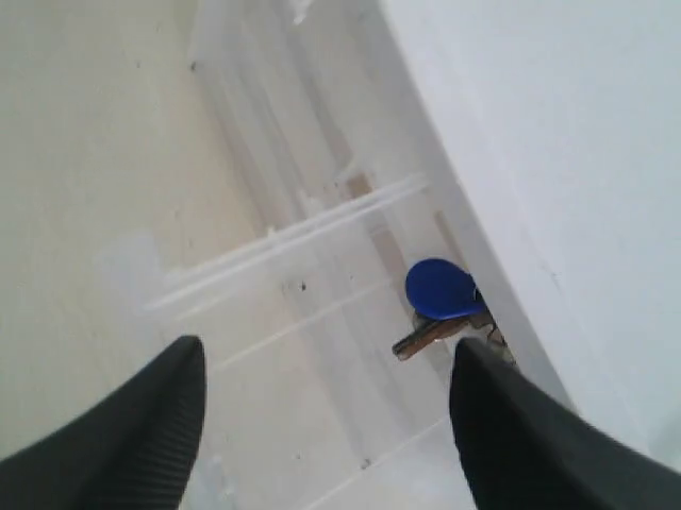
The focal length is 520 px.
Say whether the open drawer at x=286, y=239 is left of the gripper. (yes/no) Yes
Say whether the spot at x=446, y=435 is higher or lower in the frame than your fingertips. Lower
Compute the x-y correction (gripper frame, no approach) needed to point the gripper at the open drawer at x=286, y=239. Left 38 mm, down 77 mm
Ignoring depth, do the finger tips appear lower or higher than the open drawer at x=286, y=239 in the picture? Lower
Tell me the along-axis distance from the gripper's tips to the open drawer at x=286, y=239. ~285 mm
